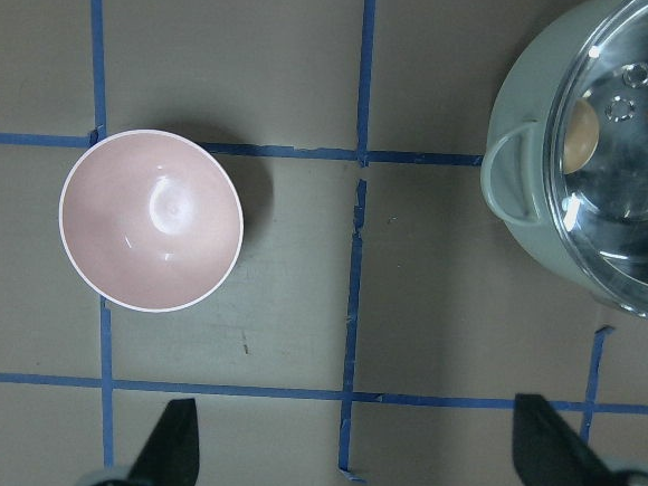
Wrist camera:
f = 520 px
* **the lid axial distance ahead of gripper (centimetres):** 28.1
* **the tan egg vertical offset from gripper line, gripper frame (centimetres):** 10.2 up
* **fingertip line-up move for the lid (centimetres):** 22.8 right, 8.4 up
